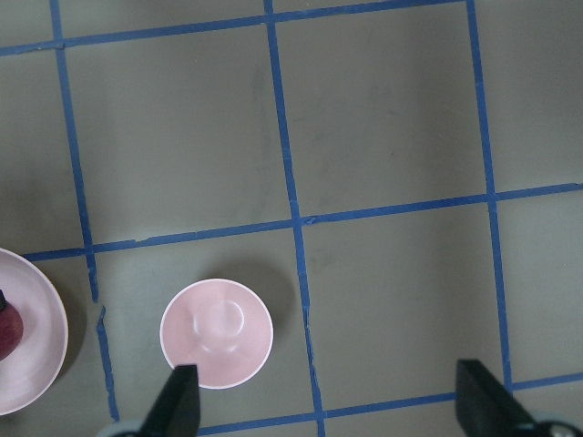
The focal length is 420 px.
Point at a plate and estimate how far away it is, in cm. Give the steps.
Pixel: (29, 370)
Edge pixels: (34, 266), (34, 400)
Size in the image = 400 - 266 = 134 px
Real size ≈ 15.2 cm
Depth = focal length × real size / size in the image = 420 × 15.2 / 134 = 47.6 cm
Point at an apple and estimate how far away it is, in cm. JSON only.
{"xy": [11, 320], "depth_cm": 47.3}
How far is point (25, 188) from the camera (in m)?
0.486
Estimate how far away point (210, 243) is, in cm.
49.8
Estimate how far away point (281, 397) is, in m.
0.511
